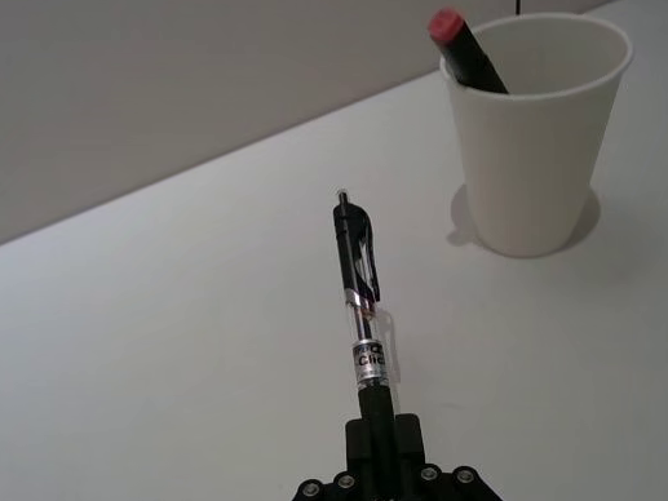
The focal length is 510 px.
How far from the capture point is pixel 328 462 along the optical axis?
0.244 metres

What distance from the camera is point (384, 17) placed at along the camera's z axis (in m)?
0.458

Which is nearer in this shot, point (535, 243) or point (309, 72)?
point (535, 243)

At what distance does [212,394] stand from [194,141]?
259 millimetres

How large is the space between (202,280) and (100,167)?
0.595ft

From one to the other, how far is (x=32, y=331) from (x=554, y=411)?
31.4cm

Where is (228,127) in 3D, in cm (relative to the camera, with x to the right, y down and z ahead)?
(-9.4, -11.0, 46.3)

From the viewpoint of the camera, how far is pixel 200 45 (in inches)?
16.24

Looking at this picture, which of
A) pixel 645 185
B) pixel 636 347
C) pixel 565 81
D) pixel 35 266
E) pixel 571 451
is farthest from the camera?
pixel 35 266

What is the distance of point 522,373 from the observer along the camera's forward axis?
0.253 meters

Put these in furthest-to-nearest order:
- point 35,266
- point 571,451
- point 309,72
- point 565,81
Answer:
point 309,72, point 35,266, point 565,81, point 571,451

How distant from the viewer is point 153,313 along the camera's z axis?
32.2cm

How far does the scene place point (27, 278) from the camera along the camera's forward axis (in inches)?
14.61

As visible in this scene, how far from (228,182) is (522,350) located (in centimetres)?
25.1

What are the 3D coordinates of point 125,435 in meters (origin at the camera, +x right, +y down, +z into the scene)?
(-0.109, 0.097, 0.269)

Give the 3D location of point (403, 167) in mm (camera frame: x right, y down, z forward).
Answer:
(51, -60, 369)

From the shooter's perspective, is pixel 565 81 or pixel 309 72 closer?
pixel 565 81

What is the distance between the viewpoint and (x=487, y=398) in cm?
24.8

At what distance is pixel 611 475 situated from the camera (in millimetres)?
217

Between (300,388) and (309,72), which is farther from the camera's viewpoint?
(309,72)

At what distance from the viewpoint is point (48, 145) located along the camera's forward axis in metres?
0.414

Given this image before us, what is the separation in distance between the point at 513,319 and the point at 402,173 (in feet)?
0.457

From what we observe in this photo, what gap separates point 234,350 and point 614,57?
25.5 cm
